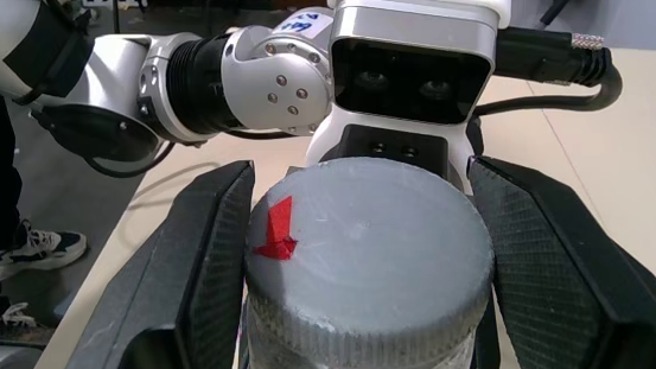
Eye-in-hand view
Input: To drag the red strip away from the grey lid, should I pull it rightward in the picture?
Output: No
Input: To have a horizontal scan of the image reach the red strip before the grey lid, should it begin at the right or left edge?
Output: Left
